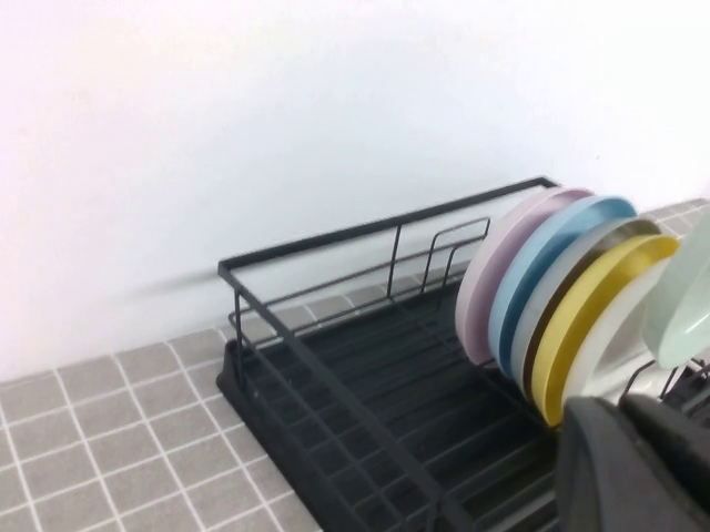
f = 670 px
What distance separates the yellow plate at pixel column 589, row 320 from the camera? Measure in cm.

I'd say 50.3cm.

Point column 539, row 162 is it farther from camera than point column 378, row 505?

yes

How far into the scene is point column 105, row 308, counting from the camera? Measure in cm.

That's 57.3cm.

